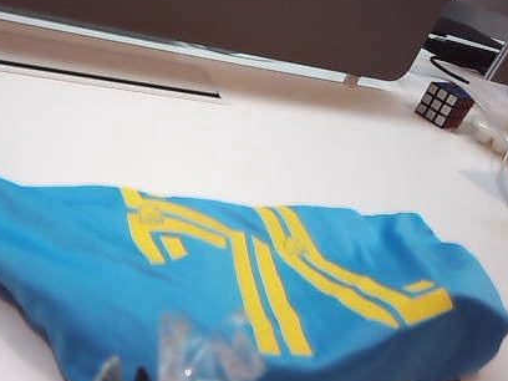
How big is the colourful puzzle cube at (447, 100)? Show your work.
Actual size ≈ 7.4 cm
Endpoints: (434, 124), (456, 85)
Apparent size = sqrt((456 - 434)^2 + (124 - 85)^2) = 45 px
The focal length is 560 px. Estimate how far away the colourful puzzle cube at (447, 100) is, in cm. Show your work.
Distance from the camera = focal length * actual size / apparent size = 560 * 7.4 / 45 = 92.1 cm
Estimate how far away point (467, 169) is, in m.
0.82
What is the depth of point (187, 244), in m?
0.42
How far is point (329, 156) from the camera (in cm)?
71.4
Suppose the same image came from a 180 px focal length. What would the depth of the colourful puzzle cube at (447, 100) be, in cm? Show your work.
Distance from the camera = focal length * actual size / apparent size = 180 * 7.4 / 45 = 29.6 cm
